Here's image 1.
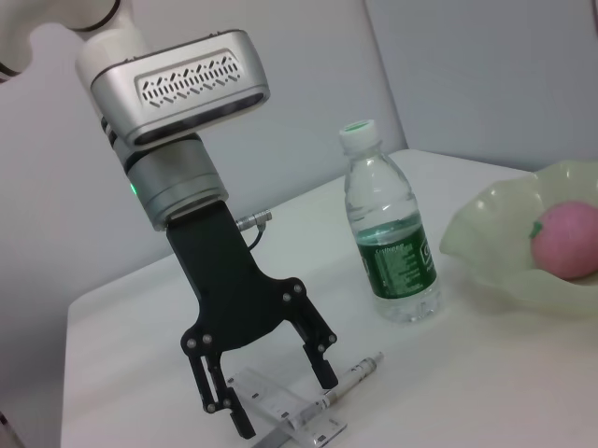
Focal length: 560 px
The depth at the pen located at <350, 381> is 44cm.
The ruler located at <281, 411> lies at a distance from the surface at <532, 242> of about 25cm.
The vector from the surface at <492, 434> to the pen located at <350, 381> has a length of 12cm.
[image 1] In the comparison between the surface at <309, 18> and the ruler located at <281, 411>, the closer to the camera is the ruler located at <281, 411>.
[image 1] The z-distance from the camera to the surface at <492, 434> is 35cm.
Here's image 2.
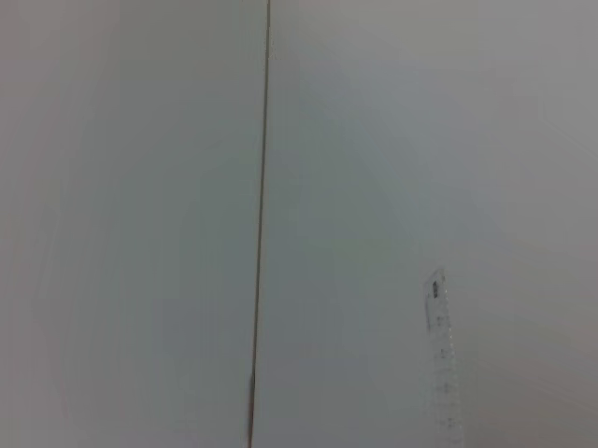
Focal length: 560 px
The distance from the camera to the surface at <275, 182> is 47cm.
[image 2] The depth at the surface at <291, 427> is 43cm.
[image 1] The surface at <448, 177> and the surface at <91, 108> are 50cm apart.
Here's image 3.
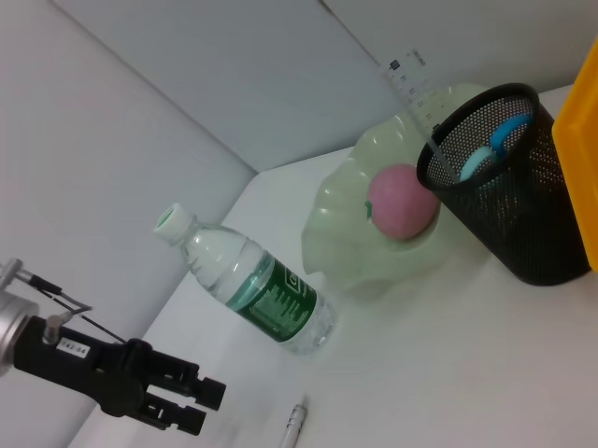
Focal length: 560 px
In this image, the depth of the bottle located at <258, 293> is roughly 47cm.
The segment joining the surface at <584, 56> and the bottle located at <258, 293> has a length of 33cm.
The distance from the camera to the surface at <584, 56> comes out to 46cm.
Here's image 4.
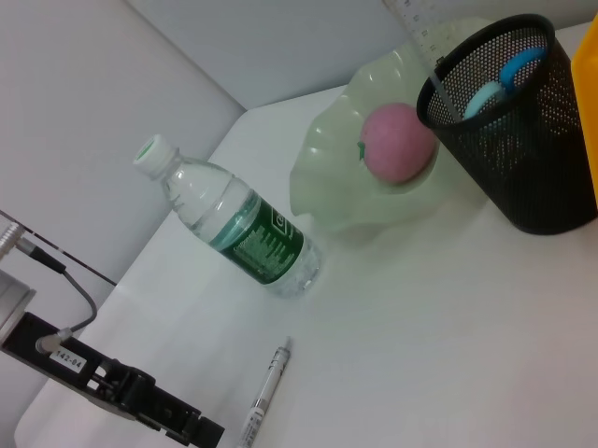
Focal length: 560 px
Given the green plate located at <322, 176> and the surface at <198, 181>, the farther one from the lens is the green plate located at <322, 176>.
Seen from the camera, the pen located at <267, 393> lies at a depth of 43cm.
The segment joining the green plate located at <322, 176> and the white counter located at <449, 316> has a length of 20cm.
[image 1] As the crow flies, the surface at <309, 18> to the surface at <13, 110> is 44cm.
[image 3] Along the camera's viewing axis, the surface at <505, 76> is 52cm out.
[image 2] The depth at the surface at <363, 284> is 42cm.
